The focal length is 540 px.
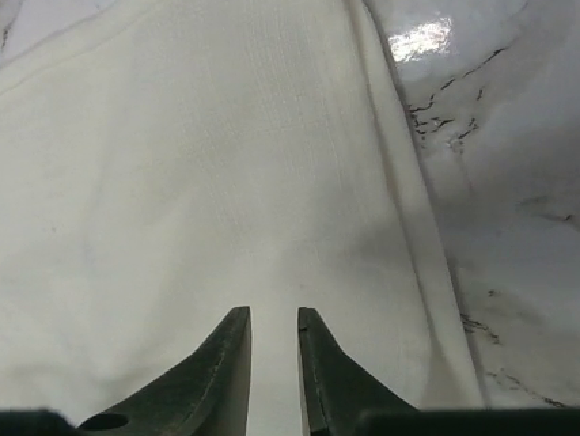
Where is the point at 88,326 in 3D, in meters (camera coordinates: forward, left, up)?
(0.257, 0.098, -0.053)

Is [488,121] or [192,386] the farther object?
[488,121]

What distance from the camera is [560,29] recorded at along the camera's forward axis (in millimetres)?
116

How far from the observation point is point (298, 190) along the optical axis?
16.5cm

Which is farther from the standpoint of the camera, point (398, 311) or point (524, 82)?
point (398, 311)

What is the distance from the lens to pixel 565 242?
0.435ft

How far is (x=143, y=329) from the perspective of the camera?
23.6cm

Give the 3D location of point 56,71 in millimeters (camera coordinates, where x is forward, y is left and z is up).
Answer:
(197, 85, 53)

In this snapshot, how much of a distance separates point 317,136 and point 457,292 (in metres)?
0.061

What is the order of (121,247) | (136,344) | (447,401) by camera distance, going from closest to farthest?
(447,401) → (121,247) → (136,344)

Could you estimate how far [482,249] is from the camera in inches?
5.68

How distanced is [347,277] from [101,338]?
0.146 meters

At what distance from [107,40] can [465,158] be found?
12.1cm

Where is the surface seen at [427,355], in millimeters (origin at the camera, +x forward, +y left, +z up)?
(167, -44, -44)

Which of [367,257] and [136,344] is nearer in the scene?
[367,257]

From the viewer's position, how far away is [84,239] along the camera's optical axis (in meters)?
0.228

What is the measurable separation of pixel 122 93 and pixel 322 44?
77 millimetres

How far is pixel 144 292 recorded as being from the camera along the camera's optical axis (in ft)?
0.732

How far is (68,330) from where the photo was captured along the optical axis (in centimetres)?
26.9

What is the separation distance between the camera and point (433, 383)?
0.558 feet

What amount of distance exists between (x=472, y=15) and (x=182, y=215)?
0.379 ft

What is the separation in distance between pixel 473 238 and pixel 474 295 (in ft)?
0.059

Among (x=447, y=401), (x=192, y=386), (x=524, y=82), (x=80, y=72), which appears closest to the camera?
(x=192, y=386)
